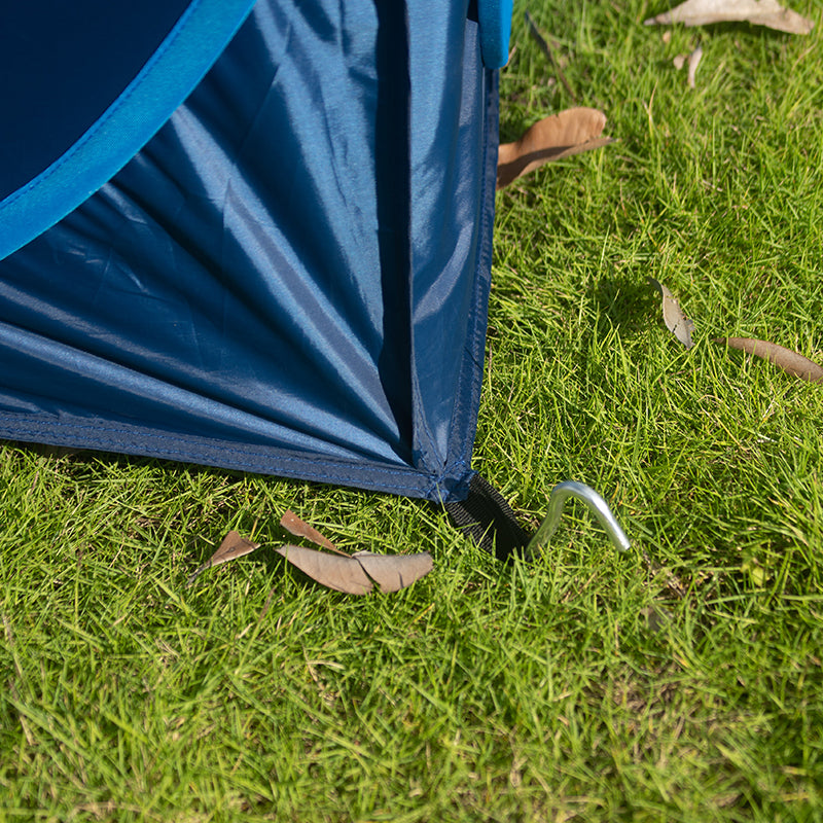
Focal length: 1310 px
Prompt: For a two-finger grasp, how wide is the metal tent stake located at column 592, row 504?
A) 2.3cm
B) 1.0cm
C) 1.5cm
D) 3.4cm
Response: D

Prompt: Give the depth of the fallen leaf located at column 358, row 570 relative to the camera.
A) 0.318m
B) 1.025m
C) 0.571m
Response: C

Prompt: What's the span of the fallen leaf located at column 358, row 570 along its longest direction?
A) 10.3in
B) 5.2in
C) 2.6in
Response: C

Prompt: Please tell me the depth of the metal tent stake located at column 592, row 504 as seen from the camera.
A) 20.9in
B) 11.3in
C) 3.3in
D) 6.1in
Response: A

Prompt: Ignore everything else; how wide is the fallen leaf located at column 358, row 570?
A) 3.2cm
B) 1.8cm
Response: B

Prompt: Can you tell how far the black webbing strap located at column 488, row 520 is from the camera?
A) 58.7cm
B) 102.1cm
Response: A

